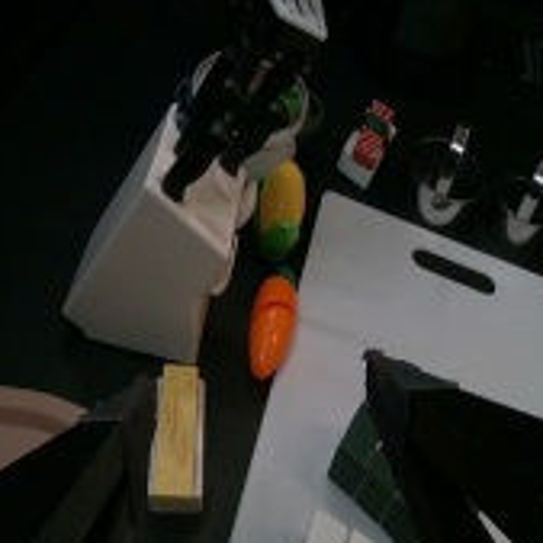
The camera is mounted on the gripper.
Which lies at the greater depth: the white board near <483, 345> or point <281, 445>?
white board near <483, 345>
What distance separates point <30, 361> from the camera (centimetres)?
41.5
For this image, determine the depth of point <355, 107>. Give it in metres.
0.656
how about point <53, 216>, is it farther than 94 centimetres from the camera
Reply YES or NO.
NO
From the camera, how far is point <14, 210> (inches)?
19.6
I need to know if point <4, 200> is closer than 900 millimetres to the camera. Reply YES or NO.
YES
